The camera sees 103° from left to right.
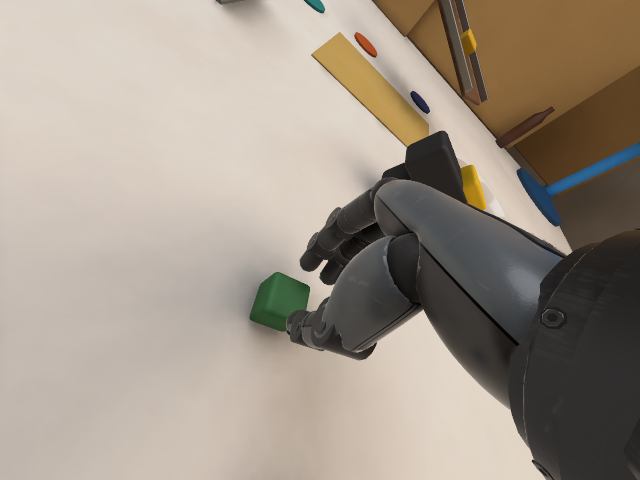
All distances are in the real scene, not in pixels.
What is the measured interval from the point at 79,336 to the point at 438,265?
0.19m

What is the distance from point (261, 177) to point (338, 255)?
13.9cm

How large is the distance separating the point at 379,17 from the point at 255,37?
914mm

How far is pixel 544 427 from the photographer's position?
4.4cm

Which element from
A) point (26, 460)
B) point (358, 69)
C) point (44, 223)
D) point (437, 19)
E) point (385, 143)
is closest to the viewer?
point (26, 460)

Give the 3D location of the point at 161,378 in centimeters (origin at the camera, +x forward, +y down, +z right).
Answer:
(15.5, 8.5, -9.7)

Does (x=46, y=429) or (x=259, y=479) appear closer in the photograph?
(x=46, y=429)

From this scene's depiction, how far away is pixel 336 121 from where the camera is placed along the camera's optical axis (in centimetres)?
42.8

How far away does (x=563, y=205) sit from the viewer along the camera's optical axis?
2566 millimetres

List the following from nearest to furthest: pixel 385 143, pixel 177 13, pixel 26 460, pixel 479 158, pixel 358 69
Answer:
1. pixel 26 460
2. pixel 177 13
3. pixel 385 143
4. pixel 358 69
5. pixel 479 158

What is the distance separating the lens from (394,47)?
93.5cm

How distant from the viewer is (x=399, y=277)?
0.273 ft

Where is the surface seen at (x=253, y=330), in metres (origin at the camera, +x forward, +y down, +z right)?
(0.199, 0.071, -0.052)

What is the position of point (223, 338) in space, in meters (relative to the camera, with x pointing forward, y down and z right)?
(0.185, 0.072, -0.070)

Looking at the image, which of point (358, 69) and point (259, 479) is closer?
point (259, 479)

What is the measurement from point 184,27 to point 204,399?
0.40m

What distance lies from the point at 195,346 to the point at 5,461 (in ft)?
0.28

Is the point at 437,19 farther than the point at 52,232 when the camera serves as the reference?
Yes

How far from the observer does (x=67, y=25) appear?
0.731 ft

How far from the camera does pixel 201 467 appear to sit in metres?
0.15

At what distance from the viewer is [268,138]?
310 millimetres

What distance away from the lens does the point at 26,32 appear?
0.656ft

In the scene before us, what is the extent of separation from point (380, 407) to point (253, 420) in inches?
4.82
